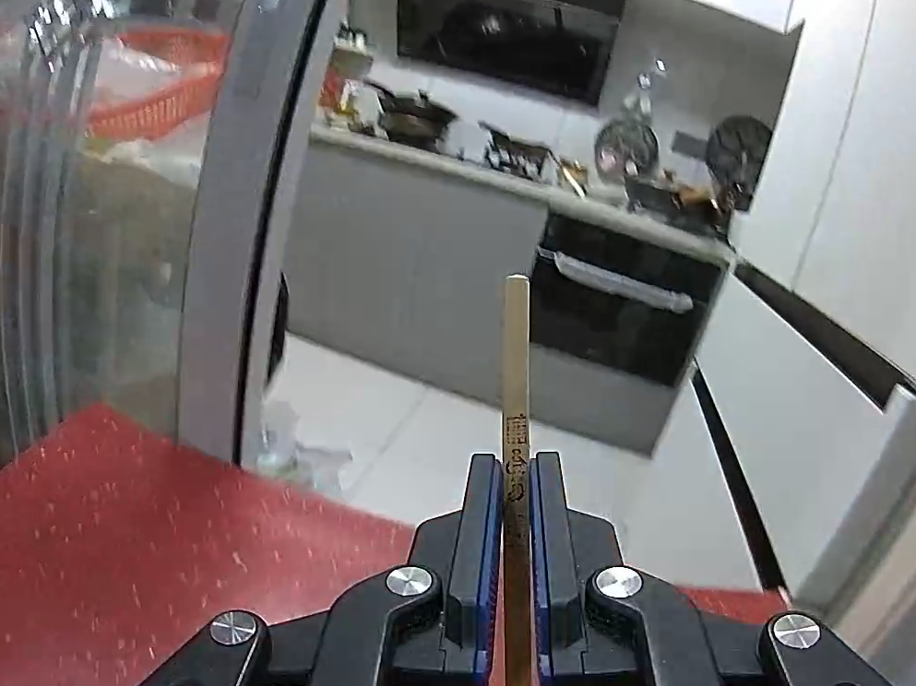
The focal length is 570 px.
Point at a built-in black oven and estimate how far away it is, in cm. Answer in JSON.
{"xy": [621, 302], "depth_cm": 181.4}
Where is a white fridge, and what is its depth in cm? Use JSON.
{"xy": [877, 236], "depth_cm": 60.2}
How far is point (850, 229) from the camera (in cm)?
68.4
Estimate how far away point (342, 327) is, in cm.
198.0
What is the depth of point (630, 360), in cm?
185.2
